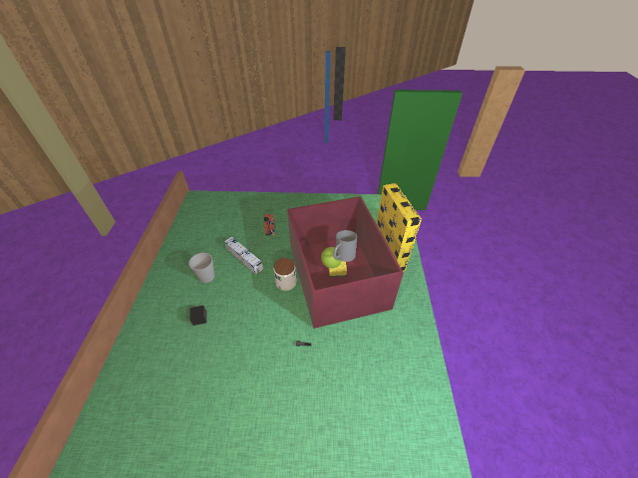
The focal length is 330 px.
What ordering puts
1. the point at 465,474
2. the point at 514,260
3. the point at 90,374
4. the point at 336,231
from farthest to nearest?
the point at 514,260 → the point at 336,231 → the point at 90,374 → the point at 465,474

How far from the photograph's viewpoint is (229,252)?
4.638 feet

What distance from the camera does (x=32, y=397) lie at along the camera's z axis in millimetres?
1751

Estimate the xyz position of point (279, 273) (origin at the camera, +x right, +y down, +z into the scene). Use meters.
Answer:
(-0.143, 0.125, 1.204)

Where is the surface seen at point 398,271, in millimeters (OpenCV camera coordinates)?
(259, 106, 1082)

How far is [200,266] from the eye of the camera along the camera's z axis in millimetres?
1314

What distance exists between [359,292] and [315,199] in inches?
27.68

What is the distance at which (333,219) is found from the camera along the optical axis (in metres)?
1.370

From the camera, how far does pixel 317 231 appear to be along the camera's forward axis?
1396 millimetres

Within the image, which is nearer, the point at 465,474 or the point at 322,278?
the point at 465,474

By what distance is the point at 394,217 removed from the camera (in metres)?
1.225

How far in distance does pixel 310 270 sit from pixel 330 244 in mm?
166

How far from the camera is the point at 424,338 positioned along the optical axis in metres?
1.144

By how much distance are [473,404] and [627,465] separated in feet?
2.263

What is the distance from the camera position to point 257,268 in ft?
4.324

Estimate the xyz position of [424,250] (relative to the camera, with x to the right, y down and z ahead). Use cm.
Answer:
(78.4, 8.5, 247.0)

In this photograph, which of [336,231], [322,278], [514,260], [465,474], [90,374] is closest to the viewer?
[465,474]

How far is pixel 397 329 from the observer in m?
1.167

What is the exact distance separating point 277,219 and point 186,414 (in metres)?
0.863

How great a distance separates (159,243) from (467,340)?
1.765 metres

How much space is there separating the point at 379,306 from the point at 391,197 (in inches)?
15.59

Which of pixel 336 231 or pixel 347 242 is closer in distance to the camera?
pixel 347 242

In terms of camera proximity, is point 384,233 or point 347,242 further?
point 384,233
